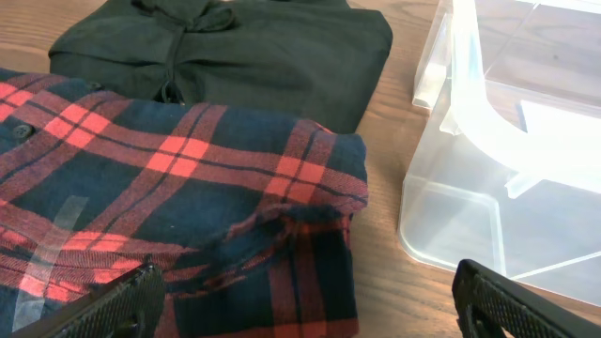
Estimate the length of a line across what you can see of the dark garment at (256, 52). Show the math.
Actual size: about 27.8 cm
Edges: (80, 22), (380, 73)
Size in pixels = sqrt((380 - 80)^2 + (73 - 22)^2) = 304 px
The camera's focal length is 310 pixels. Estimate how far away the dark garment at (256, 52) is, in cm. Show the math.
Depth = focal length * actual size / size in pixels = 310 * 27.8 / 304 = 28.3 cm
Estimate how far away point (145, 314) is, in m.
0.084
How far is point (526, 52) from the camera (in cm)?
31.6
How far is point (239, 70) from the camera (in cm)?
24.9
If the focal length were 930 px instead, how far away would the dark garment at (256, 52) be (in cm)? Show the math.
Depth = focal length * actual size / size in pixels = 930 * 27.8 / 304 = 85.0 cm
